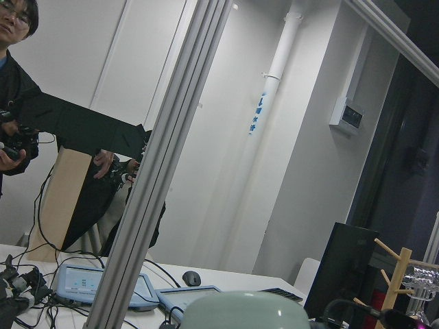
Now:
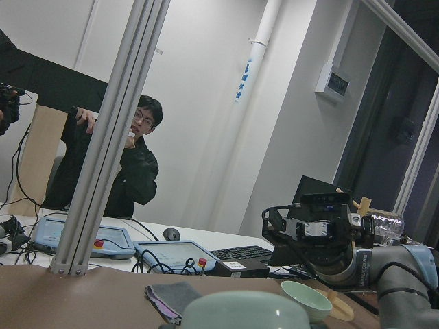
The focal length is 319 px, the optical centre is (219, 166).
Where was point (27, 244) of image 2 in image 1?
[48, 297]
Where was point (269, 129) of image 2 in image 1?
[284, 162]
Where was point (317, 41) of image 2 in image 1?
[331, 75]
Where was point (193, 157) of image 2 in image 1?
[205, 189]
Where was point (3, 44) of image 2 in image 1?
[32, 90]
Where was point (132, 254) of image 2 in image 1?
[156, 305]
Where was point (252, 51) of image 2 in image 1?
[265, 85]
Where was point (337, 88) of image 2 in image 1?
[351, 120]
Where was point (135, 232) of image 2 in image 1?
[155, 276]
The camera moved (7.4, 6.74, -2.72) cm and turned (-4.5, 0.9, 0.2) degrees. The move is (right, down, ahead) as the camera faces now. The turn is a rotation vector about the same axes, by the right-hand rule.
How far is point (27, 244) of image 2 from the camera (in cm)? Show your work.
In image 1: (48, 297)
Lens distortion: small
Without the rotation = (48, 297) rotated by (4.5, -0.9, -0.2) degrees = (47, 270)
Disparity in y = 270 - 244 = 26 px
Pixels from centre = 270 - 166 = 104 px
Depth = (focal length * move down - pixels from centre * move ahead) / disparity = (319 * 6.74 - 104 * (-2.72)) / 26 = (2150.06 - (-282.88)) / 26 = 2432.94 / 26 = 93.6 cm
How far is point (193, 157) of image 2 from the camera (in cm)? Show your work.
In image 1: (205, 189)
Lens distortion: small
Without the rotation = (205, 189) rotated by (4.5, -0.9, -0.2) degrees = (200, 164)
Disparity in x = 200 - 193 = 7 px, too small to triangulate
Depth by eye ≈ 306.8 cm
